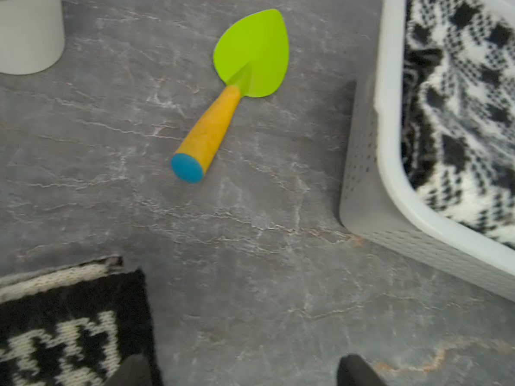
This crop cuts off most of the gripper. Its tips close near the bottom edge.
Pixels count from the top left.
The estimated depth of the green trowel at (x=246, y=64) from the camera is 286 millimeters.
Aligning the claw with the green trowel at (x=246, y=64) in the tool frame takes 10 millimeters to the right and 76 millimeters up.
